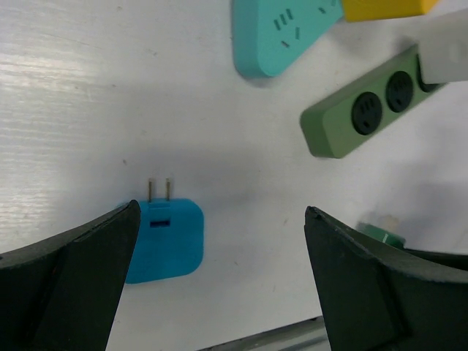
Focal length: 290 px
If the blue plug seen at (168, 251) is to end up where the teal power strip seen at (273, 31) is now, must it go left or right in the camera view? right
Should a gripper that must stay clear of the teal power strip avoid moving right from the socket block seen at (345, 120), as seen by the camera? no
After a quarter turn clockwise, is the socket block seen at (345, 120) above or below the blue plug? below
